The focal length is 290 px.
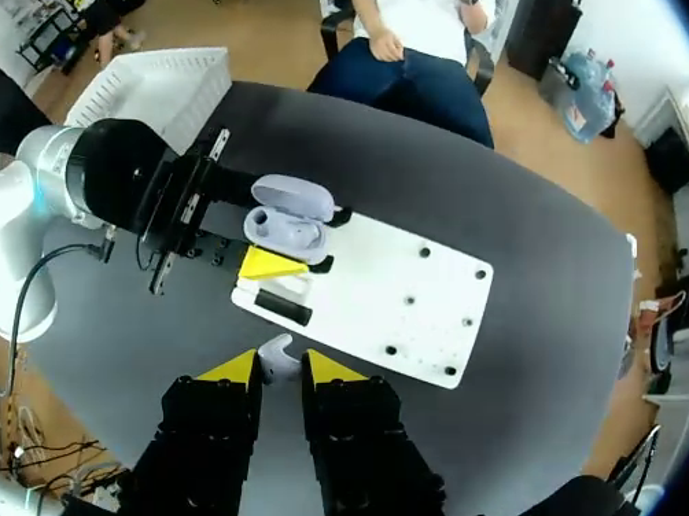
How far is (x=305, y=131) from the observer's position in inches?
15.77

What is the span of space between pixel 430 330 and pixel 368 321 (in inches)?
2.97

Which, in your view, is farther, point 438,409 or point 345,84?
point 345,84

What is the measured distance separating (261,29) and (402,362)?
2168 mm

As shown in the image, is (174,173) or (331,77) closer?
(174,173)

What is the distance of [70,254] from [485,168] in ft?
2.33

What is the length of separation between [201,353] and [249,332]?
2.82 inches

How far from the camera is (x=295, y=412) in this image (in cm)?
30.7

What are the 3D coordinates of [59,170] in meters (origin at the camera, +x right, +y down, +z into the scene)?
(-0.239, -0.076, 0.150)

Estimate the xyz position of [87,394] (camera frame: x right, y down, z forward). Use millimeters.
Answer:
(-399, 233, 291)

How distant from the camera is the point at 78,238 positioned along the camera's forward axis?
352 millimetres

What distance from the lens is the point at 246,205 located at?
18.7 cm

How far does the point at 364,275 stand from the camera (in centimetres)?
34.2

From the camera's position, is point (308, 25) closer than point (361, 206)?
No

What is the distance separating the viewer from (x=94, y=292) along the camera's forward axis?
0.33m

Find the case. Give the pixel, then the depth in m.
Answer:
[287,224], 0.161 m

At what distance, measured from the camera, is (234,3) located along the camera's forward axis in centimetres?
163.8

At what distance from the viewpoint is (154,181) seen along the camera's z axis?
161mm

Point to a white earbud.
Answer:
(276,357)
